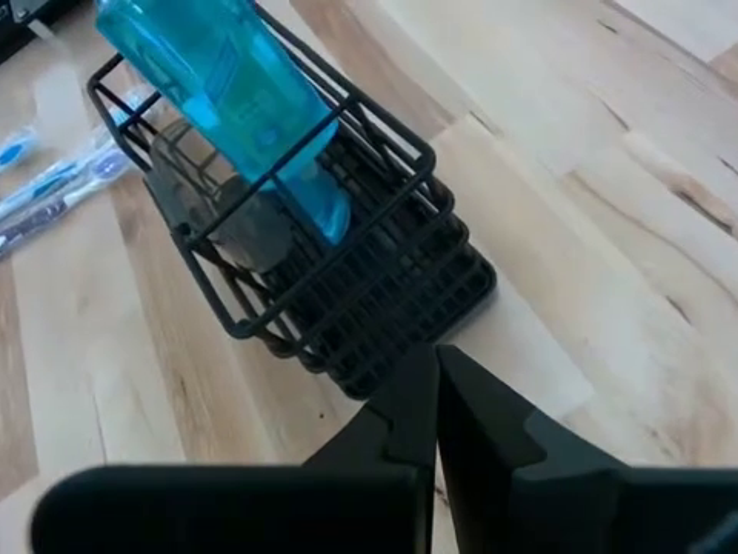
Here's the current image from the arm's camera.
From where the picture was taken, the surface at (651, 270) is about 19.7 centimetres away.
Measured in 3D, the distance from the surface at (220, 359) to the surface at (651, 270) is 20.5 centimetres.
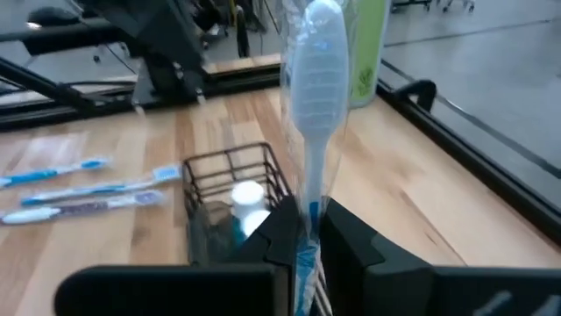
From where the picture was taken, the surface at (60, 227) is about 31.2 centimetres away.
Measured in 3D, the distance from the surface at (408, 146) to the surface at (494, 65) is 314.3 centimetres.
